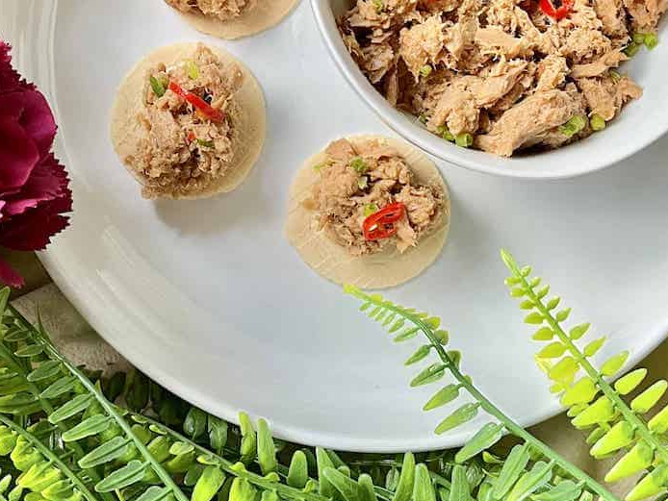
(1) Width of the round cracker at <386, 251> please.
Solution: The span of the round cracker at <386, 251> from edge to edge is 0.056 m.
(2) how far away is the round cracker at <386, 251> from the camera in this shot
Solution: From the lens, the round cracker at <386, 251> is about 0.638 m away.
